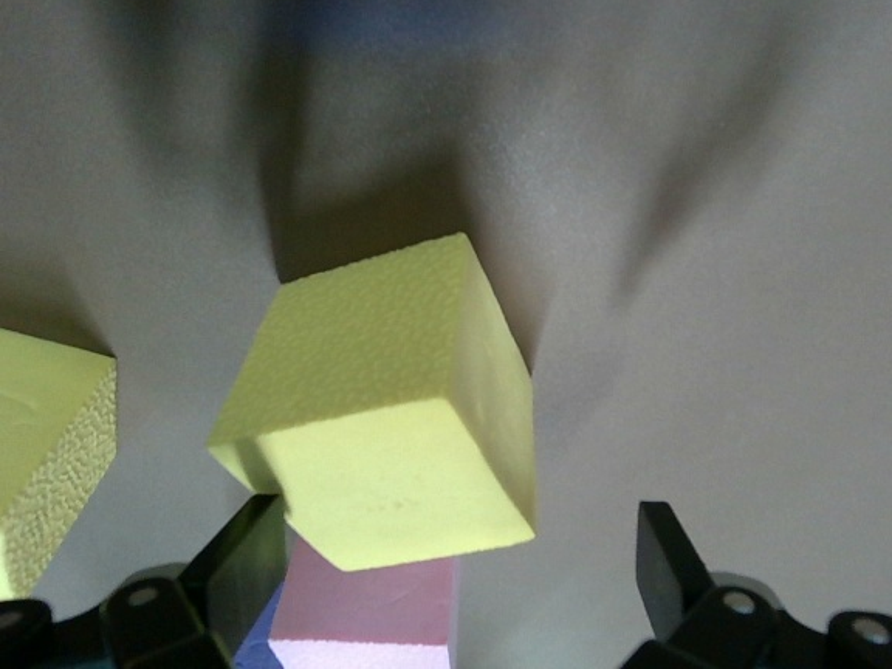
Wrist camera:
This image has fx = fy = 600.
Prompt: A rangefinder aimed at the yellow block at 380,404 accidentally measured the pink cube at 377,618 instead. Is the resulting reading for the yellow block at 380,404 too low or too high?
Response: too high

Prompt: If a flash went off at the camera, which object would its light reach first, the yellow block at 380,404 or the pink cube at 377,618?
Response: the yellow block

